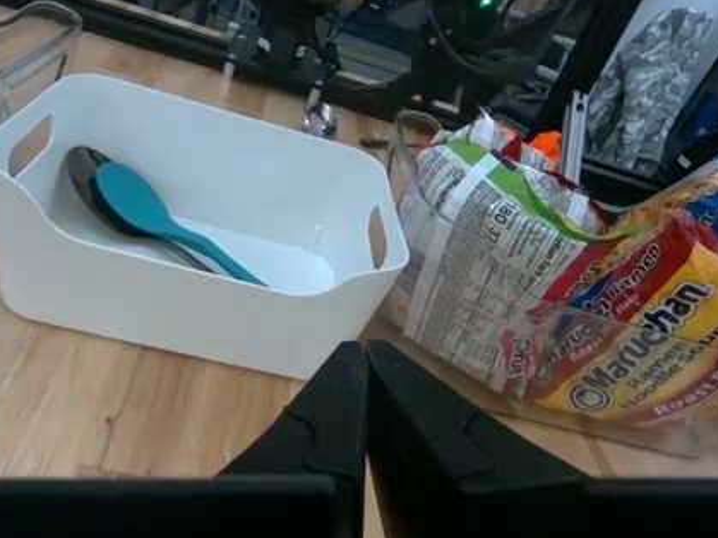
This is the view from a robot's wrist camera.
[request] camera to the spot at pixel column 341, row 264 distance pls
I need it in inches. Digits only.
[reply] 14.8
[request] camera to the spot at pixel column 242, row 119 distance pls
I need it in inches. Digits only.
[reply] 13.7
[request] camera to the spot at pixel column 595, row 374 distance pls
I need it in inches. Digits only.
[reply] 12.3
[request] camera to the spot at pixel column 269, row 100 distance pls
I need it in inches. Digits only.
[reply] 26.3
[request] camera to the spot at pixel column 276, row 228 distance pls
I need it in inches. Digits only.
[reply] 15.5
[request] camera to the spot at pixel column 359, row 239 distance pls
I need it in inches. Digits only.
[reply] 13.7
